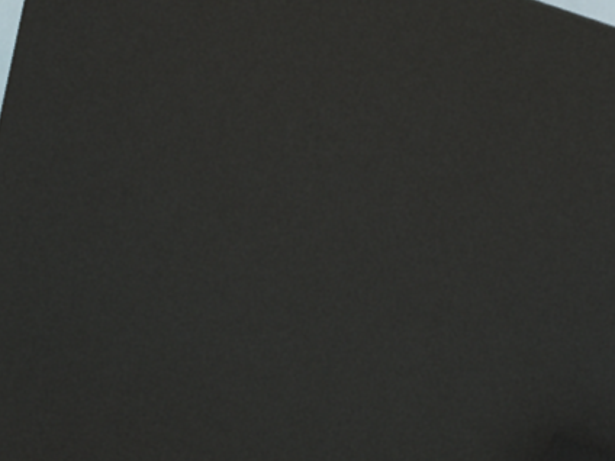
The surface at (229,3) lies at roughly 35.2cm from the camera.
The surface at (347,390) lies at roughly 38.5cm from the camera.
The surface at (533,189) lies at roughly 34.6cm from the camera.
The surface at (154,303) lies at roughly 39.5cm from the camera.
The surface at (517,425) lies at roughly 37.2cm from the camera.
